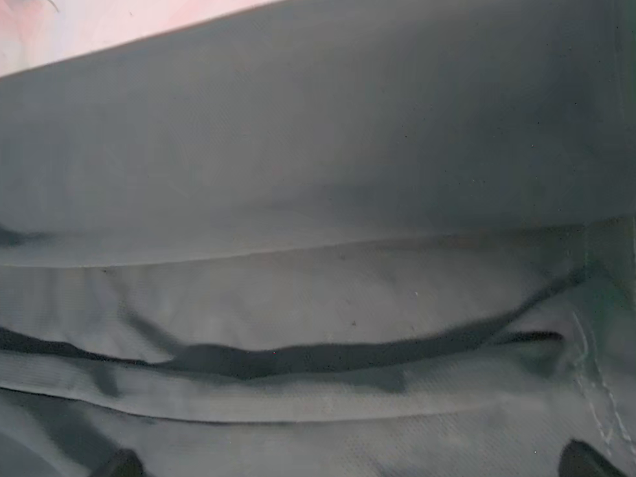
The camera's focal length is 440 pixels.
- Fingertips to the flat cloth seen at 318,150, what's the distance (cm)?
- 12.5 centimetres.
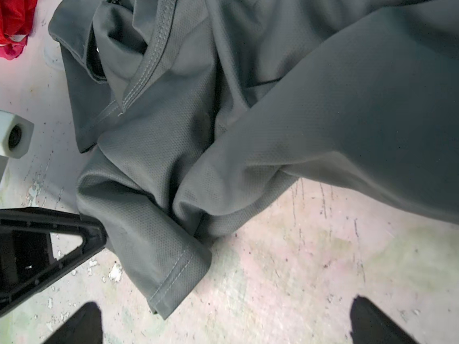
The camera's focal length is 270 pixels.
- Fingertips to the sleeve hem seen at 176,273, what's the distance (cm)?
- 8.3 centimetres.
